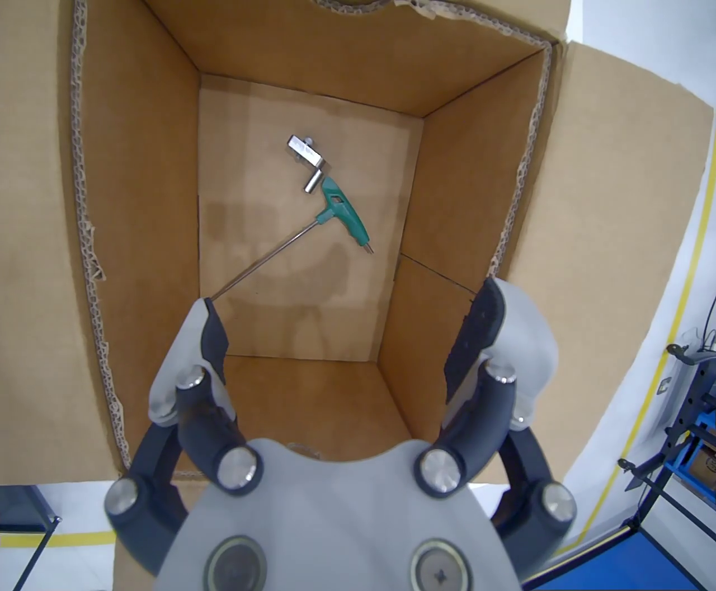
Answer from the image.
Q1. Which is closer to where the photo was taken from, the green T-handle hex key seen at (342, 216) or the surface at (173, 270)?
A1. The surface at (173, 270) is the nearer one.

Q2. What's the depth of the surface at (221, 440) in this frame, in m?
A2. The depth is 0.064 m.

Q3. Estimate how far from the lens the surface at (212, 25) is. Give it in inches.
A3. It's 6.0 in away.

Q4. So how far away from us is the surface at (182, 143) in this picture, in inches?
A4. 8.3 in, roughly.

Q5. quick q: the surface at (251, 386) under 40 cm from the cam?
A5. yes

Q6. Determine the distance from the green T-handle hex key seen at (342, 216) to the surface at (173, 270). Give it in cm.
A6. Roughly 15.8 cm in a straight line.

